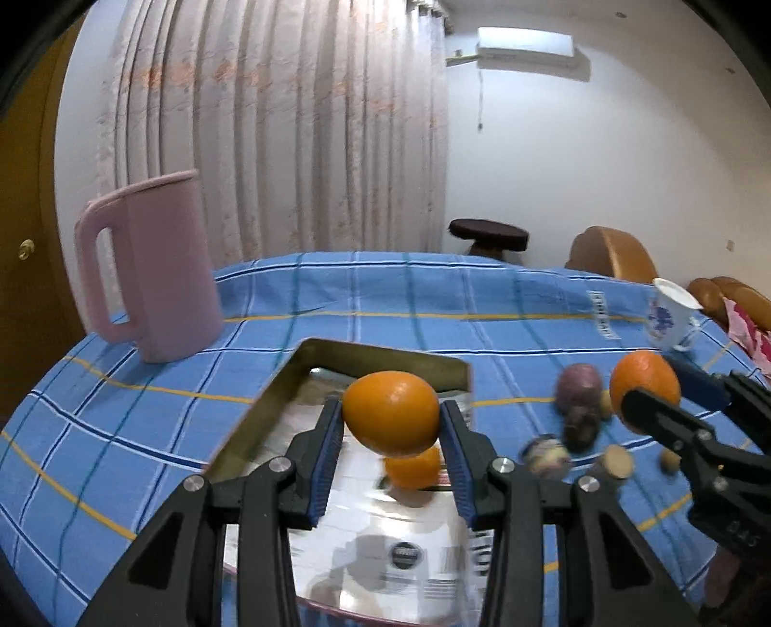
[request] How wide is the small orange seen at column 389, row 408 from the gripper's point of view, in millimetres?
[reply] Best guess: 36 mm.
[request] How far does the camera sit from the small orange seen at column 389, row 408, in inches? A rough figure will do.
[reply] Looks like 4 in.
